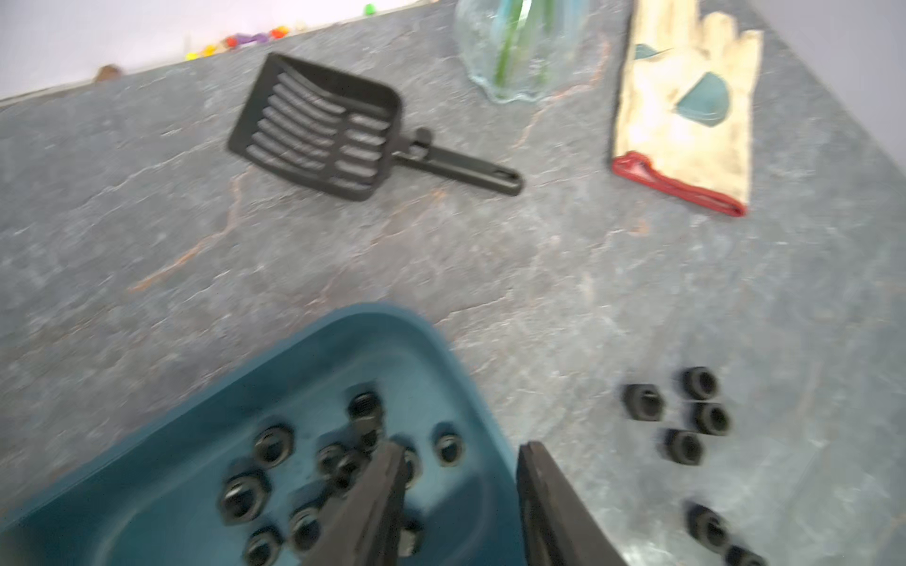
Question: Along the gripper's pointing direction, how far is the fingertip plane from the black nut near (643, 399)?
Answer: 0.106 metres

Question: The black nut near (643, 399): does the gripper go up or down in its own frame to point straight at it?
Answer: down

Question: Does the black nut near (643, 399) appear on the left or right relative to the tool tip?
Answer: right

